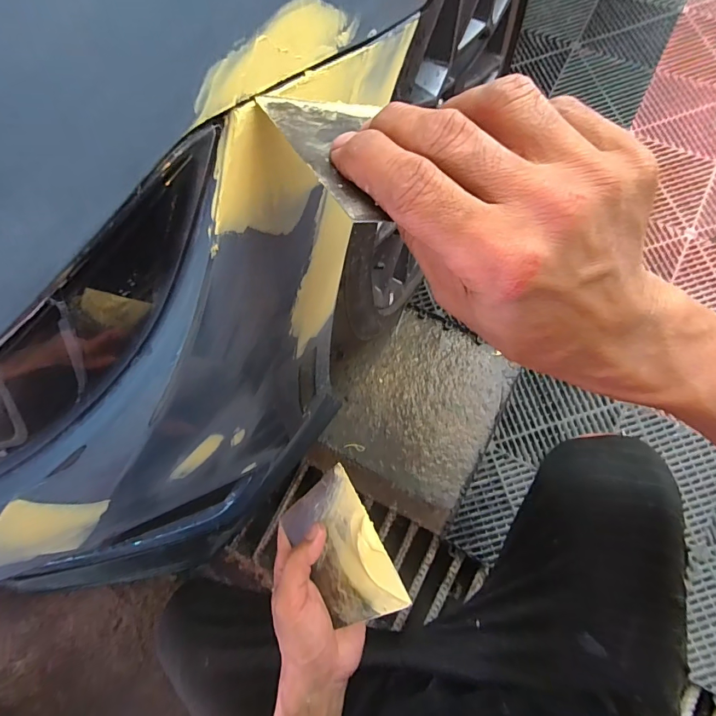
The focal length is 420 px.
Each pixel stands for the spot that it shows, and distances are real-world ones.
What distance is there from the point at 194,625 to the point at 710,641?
84.6 cm

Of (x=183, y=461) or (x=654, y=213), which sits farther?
(x=654, y=213)

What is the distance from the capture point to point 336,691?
35.5 cm

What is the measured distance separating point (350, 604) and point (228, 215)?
1.053 ft

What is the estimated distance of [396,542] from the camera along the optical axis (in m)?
0.810

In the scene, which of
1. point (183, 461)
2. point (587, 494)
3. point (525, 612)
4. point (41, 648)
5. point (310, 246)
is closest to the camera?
point (310, 246)

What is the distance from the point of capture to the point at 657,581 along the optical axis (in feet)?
1.141

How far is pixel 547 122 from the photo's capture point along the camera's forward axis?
149 millimetres

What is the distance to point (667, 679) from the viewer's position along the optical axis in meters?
0.369

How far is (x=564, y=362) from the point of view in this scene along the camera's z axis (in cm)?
18.1

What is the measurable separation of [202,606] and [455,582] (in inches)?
17.94

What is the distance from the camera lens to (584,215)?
14.2cm

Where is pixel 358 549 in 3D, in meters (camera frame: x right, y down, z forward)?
(0.000, 0.161, 0.350)

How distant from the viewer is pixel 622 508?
0.338m

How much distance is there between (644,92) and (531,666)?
122.5cm

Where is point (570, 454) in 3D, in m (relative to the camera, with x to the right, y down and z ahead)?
(0.193, 0.088, 0.380)

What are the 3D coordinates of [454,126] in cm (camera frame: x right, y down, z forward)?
(3.4, -8.2, 14.8)

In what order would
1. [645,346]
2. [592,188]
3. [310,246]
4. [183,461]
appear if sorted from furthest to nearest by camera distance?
[183,461] → [310,246] → [645,346] → [592,188]

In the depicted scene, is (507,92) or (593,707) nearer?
(507,92)

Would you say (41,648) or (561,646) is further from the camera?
(41,648)

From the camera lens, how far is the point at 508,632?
41.9 cm

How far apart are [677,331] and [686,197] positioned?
3.272 feet

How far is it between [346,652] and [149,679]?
26.79 inches
